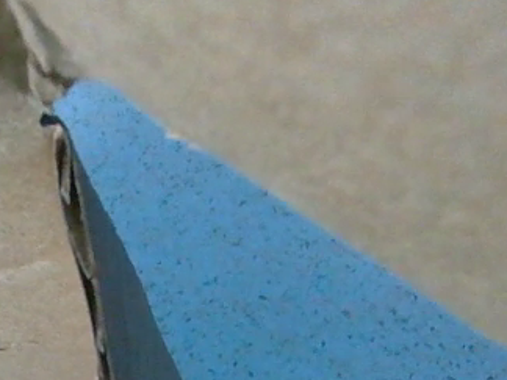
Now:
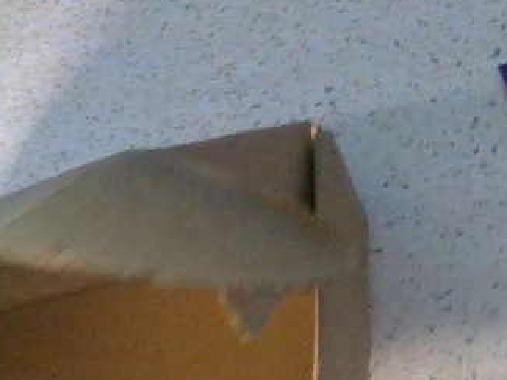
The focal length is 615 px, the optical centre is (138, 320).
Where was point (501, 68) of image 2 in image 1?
out of view
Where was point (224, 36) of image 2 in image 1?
hidden
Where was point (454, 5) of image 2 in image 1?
[345, 378]
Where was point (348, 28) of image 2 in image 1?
[237, 350]
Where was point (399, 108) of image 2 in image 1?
out of view
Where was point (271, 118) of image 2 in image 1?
out of view
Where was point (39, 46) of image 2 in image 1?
out of view
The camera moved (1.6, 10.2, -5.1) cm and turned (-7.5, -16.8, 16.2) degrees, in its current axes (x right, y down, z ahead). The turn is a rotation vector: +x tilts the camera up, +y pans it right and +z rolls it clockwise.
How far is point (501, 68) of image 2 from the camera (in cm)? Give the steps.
In image 1: out of view, so can't triangulate
Depth by eye ≈ 25.4 cm
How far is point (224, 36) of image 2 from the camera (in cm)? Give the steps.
In image 1: hidden, so can't triangulate
Depth by eye ≈ 35.5 cm
